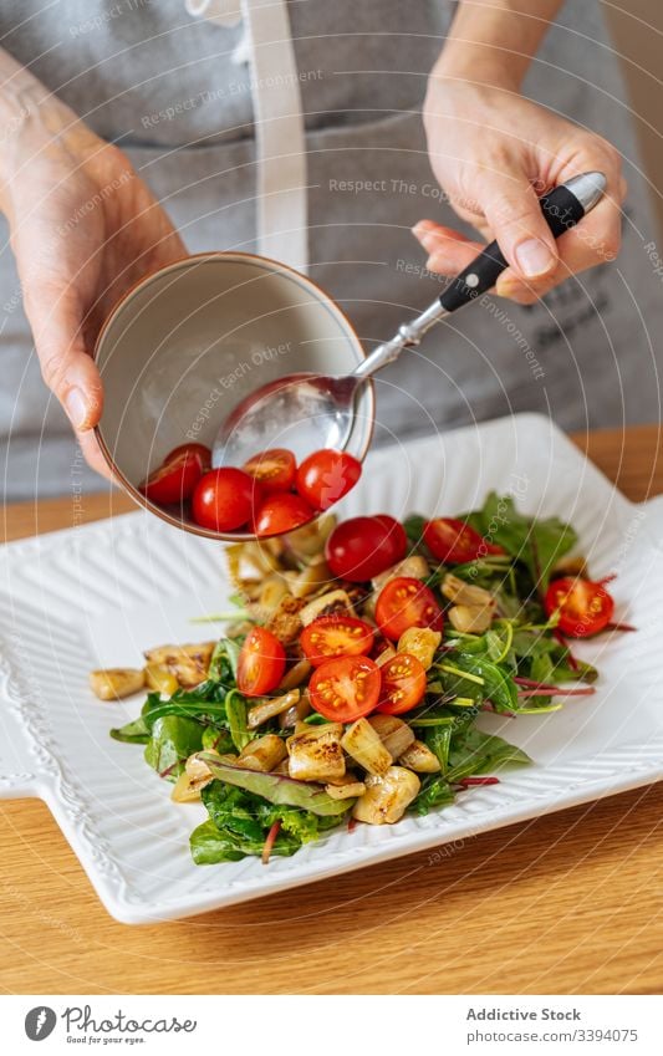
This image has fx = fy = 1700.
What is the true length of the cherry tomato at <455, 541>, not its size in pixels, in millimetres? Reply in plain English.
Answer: Around 34 mm long.
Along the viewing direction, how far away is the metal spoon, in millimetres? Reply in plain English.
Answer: Depth: 689 mm.
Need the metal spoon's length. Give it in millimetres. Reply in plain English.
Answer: It's about 196 mm long.
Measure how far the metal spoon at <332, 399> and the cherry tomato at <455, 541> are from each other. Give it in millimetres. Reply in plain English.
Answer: Around 83 mm.
